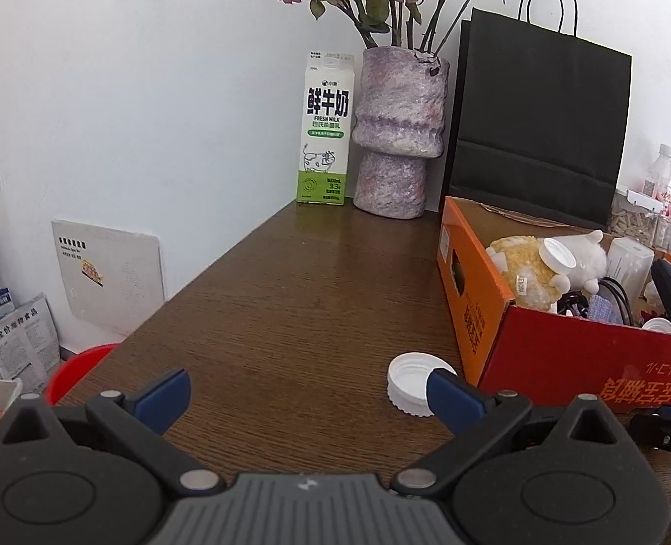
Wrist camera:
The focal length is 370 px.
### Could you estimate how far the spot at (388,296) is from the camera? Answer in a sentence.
The spot at (388,296) has a depth from the camera of 31.7 centimeters.

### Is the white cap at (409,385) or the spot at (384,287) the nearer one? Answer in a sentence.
Between the white cap at (409,385) and the spot at (384,287), the lens is nearest to the white cap at (409,385).

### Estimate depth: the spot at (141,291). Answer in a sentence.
Looking through the camera, the spot at (141,291) is about 84.8 centimeters away.

